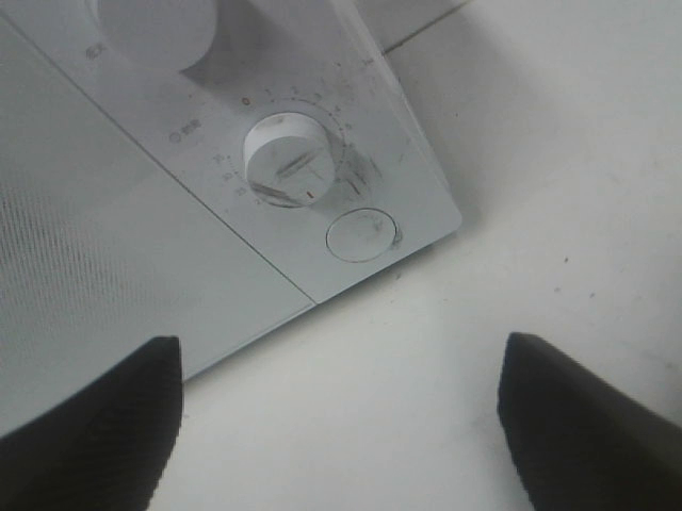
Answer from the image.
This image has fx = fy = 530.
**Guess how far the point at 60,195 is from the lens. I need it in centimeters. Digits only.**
22.5

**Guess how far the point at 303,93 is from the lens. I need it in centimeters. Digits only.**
20.9

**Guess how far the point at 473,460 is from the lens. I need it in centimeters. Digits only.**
21.6

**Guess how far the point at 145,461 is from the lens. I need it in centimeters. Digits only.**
9.9

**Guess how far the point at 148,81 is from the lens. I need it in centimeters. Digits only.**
19.7

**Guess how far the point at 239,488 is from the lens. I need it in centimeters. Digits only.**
27.2

